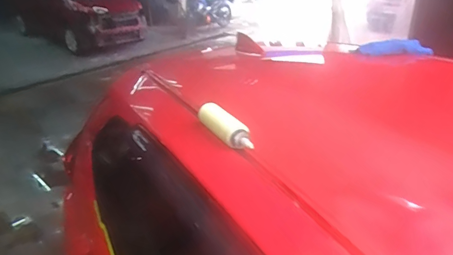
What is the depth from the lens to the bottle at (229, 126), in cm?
75.4
